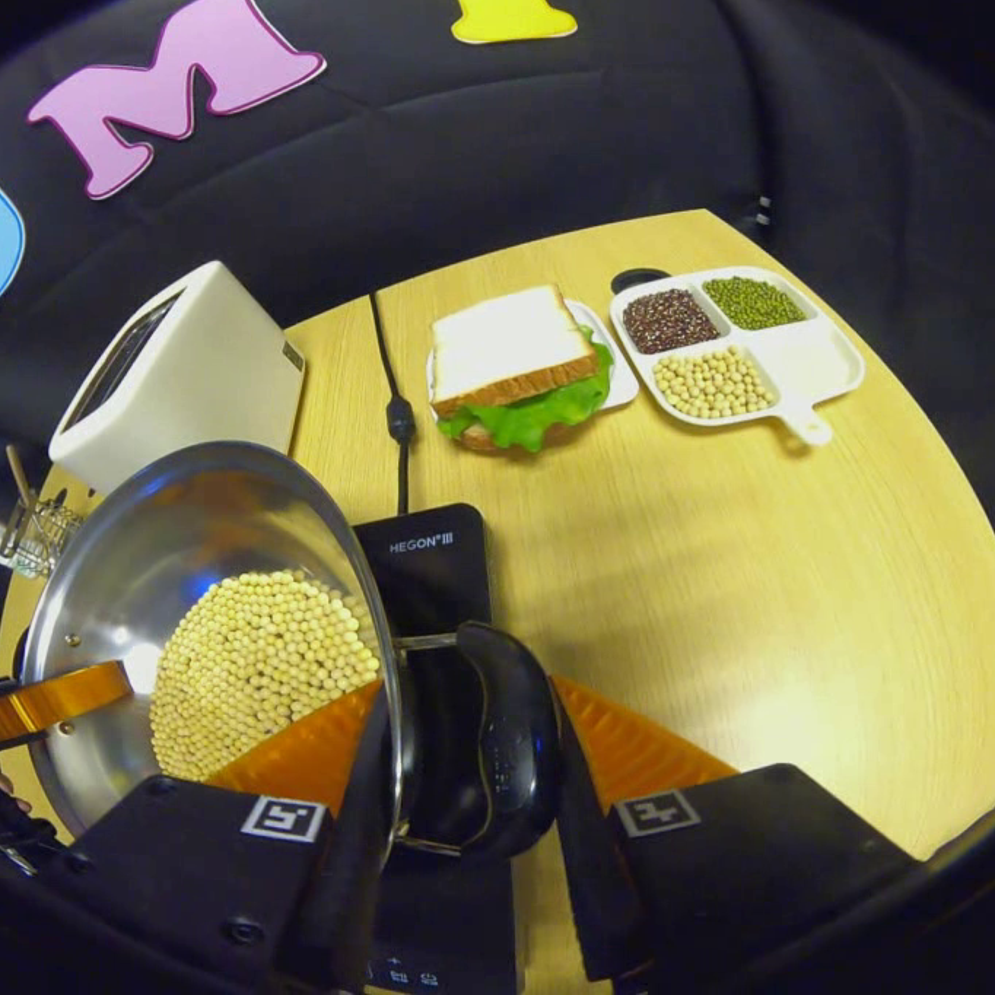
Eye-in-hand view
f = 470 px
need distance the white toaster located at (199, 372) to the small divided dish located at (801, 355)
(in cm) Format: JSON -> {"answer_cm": 41}
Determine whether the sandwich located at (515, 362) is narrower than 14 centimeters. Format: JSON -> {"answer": true}
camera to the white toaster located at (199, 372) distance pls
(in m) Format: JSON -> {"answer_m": 0.29}
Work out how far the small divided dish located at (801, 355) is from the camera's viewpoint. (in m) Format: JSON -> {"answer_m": 0.23}
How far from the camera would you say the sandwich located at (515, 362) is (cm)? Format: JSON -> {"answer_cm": 27}
